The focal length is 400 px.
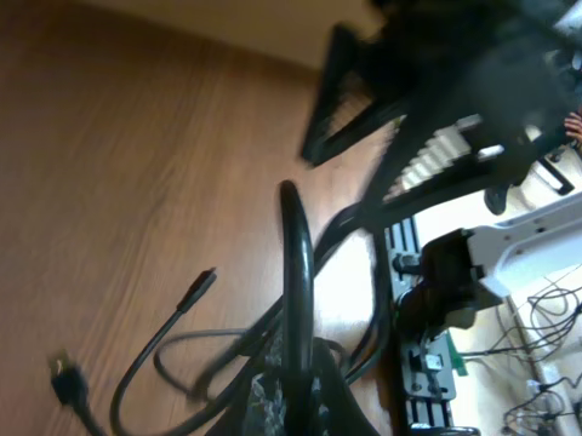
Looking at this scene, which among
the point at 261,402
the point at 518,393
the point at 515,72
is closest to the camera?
the point at 261,402

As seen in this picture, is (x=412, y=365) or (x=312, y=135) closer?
(x=312, y=135)

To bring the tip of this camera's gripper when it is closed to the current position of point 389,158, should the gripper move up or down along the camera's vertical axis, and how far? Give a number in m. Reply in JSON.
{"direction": "up", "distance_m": 0.058}

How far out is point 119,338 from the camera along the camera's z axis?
0.422 metres

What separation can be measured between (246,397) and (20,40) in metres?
0.793

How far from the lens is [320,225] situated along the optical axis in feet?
1.940

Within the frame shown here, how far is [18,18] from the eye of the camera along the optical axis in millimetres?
680

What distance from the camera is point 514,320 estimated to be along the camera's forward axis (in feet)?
5.683

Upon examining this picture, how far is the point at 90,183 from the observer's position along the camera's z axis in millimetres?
525

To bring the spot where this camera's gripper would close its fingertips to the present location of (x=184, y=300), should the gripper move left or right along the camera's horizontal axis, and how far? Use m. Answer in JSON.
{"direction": "left", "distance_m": 0.126}

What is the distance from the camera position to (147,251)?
1.605ft

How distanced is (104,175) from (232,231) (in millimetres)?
188

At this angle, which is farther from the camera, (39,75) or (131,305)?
(39,75)

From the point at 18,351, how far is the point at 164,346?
13.5 cm

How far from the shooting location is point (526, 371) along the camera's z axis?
1613mm

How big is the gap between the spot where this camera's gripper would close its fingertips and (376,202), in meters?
0.088

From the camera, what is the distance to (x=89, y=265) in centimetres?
46.0

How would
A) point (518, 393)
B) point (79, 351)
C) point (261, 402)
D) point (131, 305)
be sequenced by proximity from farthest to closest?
1. point (518, 393)
2. point (131, 305)
3. point (79, 351)
4. point (261, 402)

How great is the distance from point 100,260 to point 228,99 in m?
0.370

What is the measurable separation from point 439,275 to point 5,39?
2.441 feet

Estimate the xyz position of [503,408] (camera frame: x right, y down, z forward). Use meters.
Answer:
(0.824, 0.740, 1.484)

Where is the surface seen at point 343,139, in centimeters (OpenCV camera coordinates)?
(3.1, -4.6, 23.2)

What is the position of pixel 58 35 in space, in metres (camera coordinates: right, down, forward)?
(-0.397, -0.312, 0.680)

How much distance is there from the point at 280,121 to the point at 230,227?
25.6 centimetres

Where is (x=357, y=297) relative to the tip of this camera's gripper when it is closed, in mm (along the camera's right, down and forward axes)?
(88, 75, 441)

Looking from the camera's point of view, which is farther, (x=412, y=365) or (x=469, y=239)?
(x=412, y=365)

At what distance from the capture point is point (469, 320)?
1.369ft
